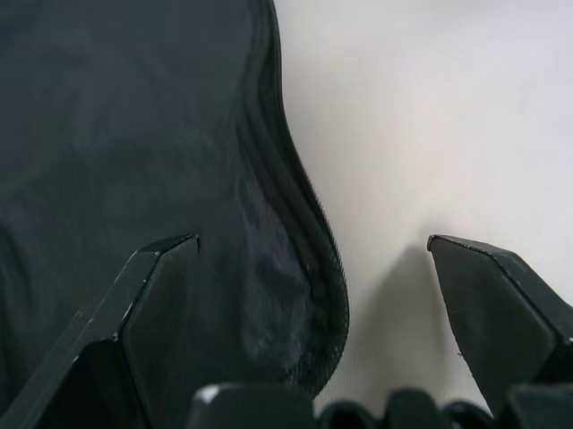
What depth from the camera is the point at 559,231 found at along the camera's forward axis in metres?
0.10

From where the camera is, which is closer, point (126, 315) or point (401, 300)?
point (126, 315)

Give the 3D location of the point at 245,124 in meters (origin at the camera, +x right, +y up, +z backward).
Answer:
(-0.016, 0.036, -0.139)

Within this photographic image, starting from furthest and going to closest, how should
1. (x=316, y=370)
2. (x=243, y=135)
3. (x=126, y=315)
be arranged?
(x=243, y=135) → (x=316, y=370) → (x=126, y=315)

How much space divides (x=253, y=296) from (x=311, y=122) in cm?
7.1

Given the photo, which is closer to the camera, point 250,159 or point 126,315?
point 126,315

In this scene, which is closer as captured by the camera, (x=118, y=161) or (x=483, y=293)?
(x=483, y=293)

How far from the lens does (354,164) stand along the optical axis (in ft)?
0.42

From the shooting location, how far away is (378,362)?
0.343 feet

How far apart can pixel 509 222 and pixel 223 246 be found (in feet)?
0.30

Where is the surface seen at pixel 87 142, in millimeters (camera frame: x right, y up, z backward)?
(-85, 32, -150)

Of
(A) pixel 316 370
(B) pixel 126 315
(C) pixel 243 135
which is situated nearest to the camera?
(B) pixel 126 315

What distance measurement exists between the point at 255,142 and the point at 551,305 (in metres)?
0.10

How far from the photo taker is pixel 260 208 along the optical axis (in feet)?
0.40

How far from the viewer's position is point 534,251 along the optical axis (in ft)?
0.34

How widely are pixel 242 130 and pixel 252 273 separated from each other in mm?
58

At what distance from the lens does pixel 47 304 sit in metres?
0.13

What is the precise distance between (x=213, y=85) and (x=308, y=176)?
0.199ft

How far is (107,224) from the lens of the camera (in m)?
0.13

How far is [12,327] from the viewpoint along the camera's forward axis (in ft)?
0.41

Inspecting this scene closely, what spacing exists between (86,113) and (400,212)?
0.468ft

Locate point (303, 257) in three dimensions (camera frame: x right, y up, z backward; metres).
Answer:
(0.005, -0.013, -0.109)

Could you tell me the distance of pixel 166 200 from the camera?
0.433 ft
